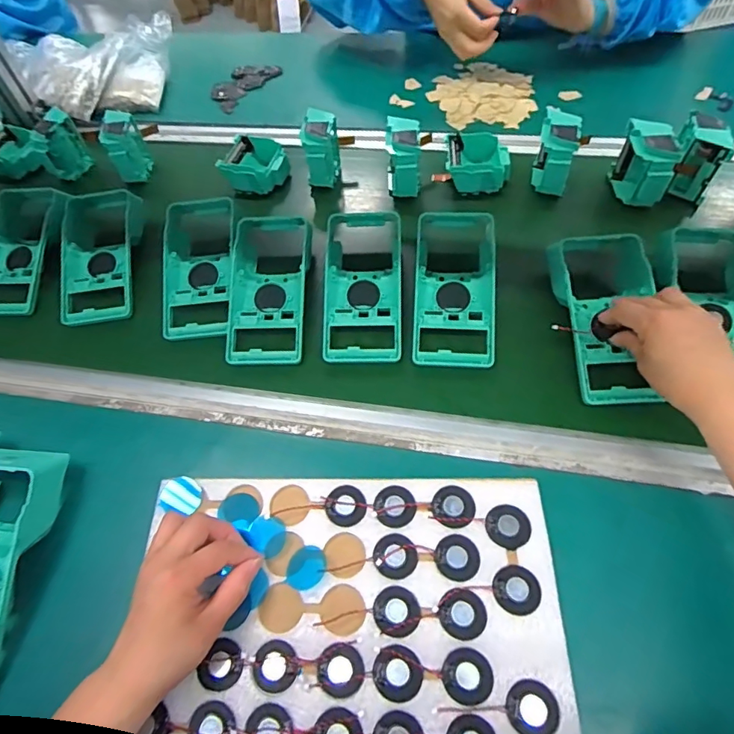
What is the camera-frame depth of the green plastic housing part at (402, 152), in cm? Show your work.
Edges: (402, 117), (402, 198)
Actual size across the view ≈ 10.1 cm
Apparent size = 198 - 117 = 81 px
Focal length ≈ 490 px
Depth = focal length × actual size / apparent size = 490 × 10.1 / 81 = 61.1 cm
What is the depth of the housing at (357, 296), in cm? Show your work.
Edges: (362, 212), (362, 363)
Actual size across the view ≈ 16.4 cm
Apparent size = 363 - 212 = 151 px
Depth = focal length × actual size / apparent size = 490 × 16.4 / 151 = 53.2 cm
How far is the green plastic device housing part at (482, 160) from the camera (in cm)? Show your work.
Edges: (446, 164), (510, 164)
Actual size across the view ≈ 8.2 cm
Apparent size = 510 - 446 = 64 px
Depth = focal length × actual size / apparent size = 490 × 8.2 / 64 = 62.8 cm
